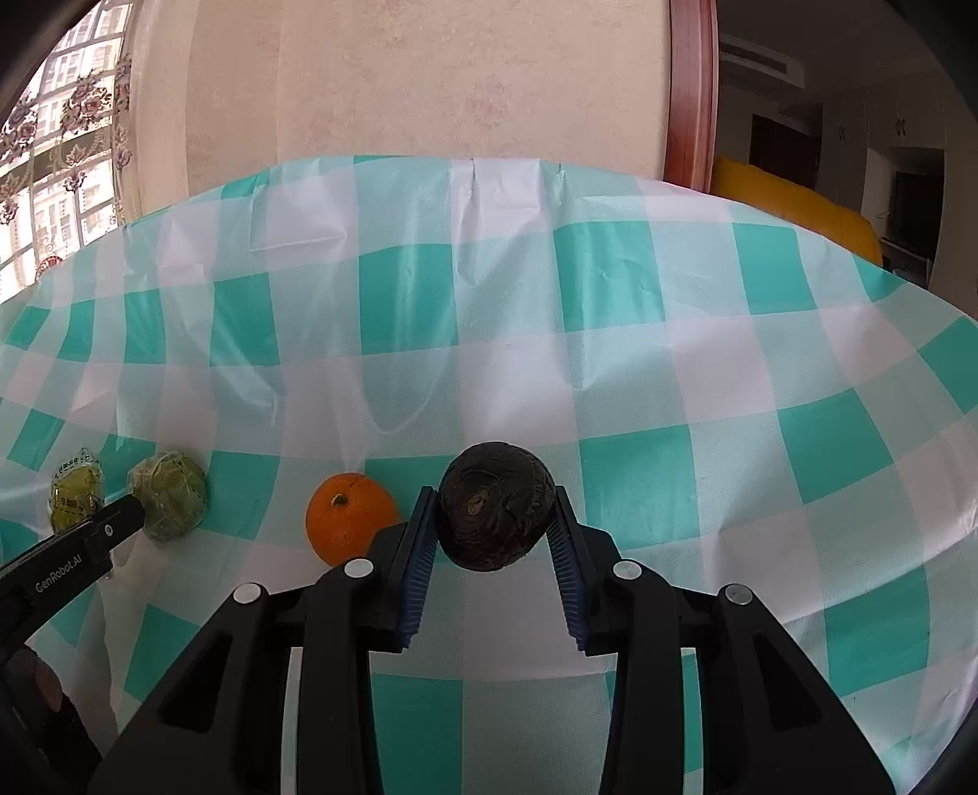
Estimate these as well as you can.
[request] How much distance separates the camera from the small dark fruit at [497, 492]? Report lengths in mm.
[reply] 108 millimeters
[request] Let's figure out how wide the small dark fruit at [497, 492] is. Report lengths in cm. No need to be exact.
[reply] 3 centimeters
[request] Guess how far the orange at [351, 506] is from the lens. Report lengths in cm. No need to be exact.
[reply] 15 centimeters
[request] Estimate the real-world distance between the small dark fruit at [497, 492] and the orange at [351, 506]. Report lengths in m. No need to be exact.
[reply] 0.07 meters
